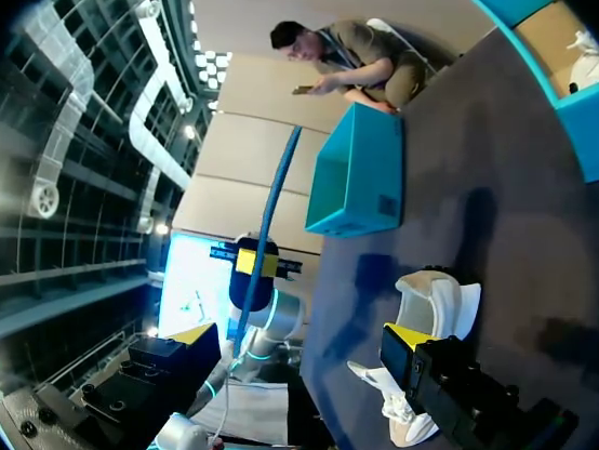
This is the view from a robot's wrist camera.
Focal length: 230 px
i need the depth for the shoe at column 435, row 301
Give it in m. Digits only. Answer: 0.224
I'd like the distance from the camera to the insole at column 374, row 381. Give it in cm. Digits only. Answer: 20.6
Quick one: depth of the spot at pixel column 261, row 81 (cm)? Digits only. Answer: 223.0
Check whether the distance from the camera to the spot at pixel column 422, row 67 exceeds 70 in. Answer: No
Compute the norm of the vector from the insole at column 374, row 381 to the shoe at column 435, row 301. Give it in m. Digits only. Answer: 0.118
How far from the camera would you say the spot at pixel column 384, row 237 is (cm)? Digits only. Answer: 53.3
